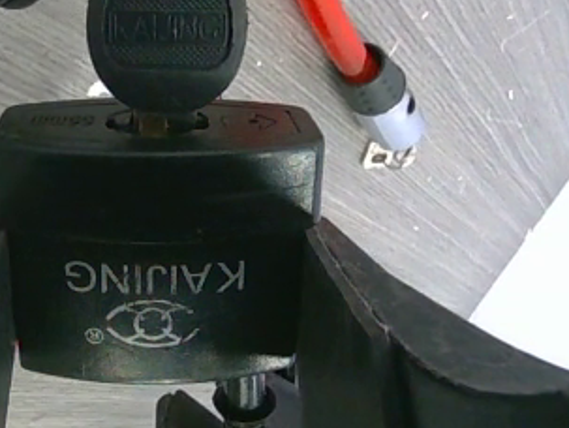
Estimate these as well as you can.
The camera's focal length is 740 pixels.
The point at (x=472, y=365) is at a depth of 8.0 cm.
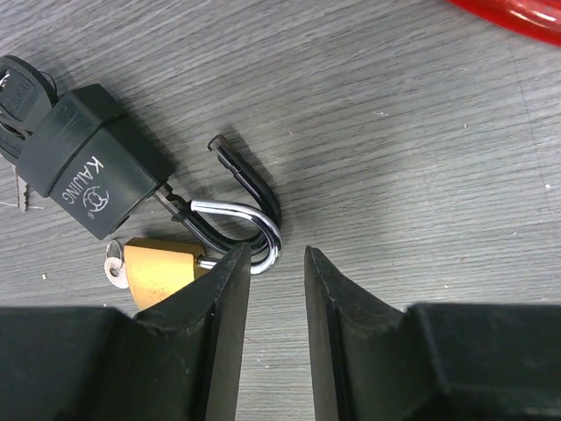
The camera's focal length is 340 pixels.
The point at (x=160, y=258) is at a depth of 16.7 cm.
